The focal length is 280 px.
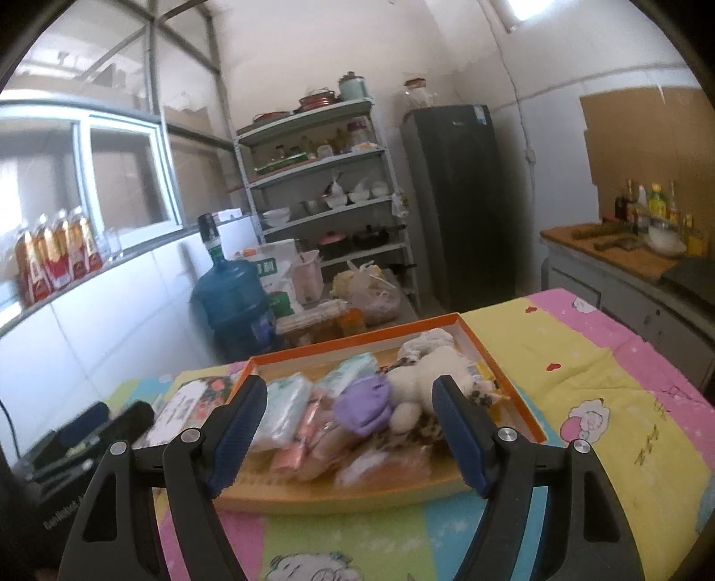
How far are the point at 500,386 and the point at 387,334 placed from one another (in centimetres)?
16.9

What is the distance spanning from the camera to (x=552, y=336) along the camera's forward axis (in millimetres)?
286

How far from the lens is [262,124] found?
5.025 feet

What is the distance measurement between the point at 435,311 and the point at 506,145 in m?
1.41

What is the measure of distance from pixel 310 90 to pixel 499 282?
77.67 inches

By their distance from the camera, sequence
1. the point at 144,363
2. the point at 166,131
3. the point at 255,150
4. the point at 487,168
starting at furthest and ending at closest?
the point at 255,150 > the point at 487,168 > the point at 166,131 > the point at 144,363

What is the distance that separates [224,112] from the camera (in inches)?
67.47

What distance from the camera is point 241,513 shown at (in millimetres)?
179

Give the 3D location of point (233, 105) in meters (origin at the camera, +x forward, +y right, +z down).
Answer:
(1.714, -0.995, -1.697)

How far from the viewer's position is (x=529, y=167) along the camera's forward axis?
139.0 cm

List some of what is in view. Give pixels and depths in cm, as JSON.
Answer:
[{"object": "orange tray", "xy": [498, 375], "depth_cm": 23.2}]

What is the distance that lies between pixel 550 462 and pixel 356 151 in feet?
6.37

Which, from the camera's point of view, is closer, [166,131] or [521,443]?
[521,443]

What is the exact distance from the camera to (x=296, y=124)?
1630 millimetres

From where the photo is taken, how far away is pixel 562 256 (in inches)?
31.29

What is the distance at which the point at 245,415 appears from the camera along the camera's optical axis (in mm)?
92

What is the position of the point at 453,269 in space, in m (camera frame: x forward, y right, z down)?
(1.778, 0.694, -0.247)

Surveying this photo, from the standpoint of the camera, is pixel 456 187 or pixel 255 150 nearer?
pixel 456 187
